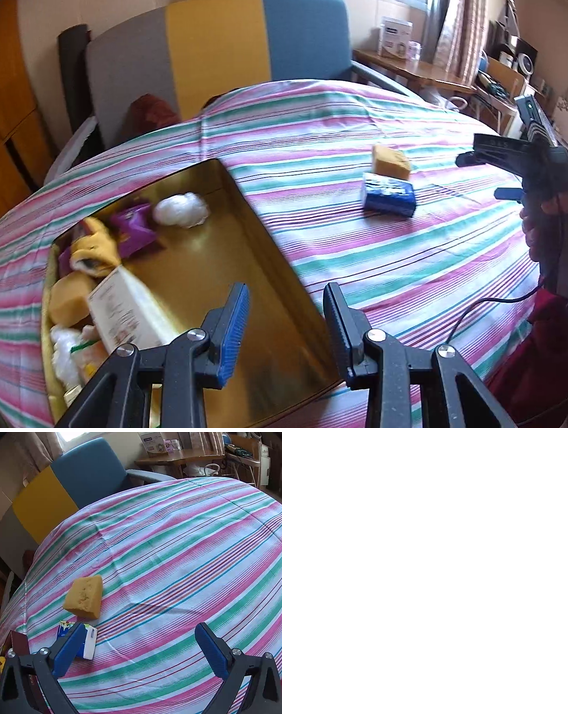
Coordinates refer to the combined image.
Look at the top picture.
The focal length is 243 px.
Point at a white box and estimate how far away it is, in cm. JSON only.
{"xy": [127, 313], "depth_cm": 15.5}
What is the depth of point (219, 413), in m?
0.154
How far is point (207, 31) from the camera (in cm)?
65.4
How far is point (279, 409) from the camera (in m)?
0.157
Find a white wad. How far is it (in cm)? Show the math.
Pixel: (181, 210)
Edges: (177, 194), (184, 228)
Span in the image = sqrt((184 - 177)^2 + (228 - 194)^2) = 35 px
Actual span ≈ 3.8 cm
Distance from the camera = focal length * actual span / span in the image = 243 * 3.8 / 35 = 26.4 cm
